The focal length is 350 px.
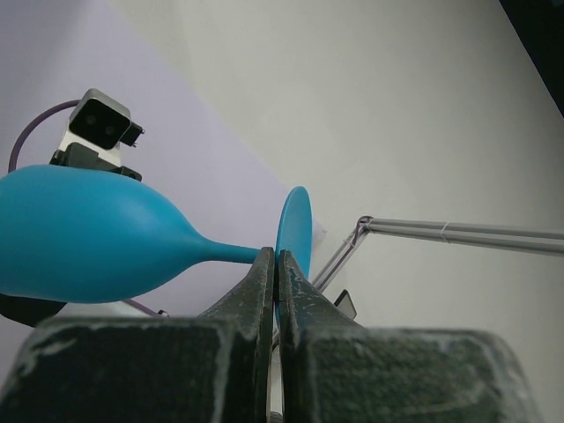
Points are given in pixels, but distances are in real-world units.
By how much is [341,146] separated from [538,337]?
124.7cm

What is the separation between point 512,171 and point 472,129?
0.913 ft

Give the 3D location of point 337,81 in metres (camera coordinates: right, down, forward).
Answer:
(0.169, -0.394, 1.024)

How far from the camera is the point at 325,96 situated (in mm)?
1008

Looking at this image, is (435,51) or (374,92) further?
(435,51)

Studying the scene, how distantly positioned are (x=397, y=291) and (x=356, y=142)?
0.505m

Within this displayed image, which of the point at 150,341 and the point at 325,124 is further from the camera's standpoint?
the point at 325,124

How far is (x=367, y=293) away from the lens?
1.085 meters

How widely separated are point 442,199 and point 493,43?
0.658 meters

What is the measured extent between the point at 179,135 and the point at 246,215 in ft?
0.868

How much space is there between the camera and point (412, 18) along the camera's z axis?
3.744 feet

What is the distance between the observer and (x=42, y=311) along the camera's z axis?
0.343 metres

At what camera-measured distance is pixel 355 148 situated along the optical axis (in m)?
1.058

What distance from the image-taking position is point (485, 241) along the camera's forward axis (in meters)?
0.571

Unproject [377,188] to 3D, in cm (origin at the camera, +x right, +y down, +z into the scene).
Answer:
(30.8, -8.2, 109.9)

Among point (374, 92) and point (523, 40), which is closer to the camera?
point (374, 92)

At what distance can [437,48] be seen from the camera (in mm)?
1186

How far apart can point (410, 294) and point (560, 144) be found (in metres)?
1.041

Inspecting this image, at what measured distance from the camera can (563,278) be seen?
4.980 feet

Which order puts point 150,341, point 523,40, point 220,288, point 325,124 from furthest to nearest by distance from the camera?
point 523,40 > point 325,124 > point 220,288 > point 150,341

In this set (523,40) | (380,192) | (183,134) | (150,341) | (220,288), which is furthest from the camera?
(523,40)

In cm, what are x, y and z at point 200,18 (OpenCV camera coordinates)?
(-20.3, -49.0, 85.8)

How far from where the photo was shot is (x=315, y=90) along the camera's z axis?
99.5cm
